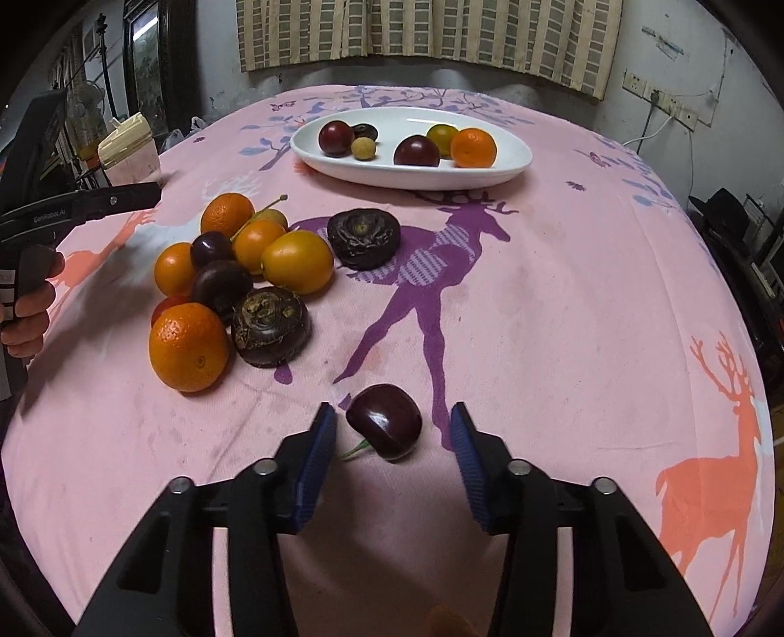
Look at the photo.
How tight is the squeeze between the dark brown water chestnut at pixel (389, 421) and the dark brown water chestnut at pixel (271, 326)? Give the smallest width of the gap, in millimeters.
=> 42 mm
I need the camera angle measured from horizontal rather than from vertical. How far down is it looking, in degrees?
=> 52°
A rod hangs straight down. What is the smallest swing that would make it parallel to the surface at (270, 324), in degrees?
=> 78°
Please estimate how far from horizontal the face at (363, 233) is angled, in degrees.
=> 14°
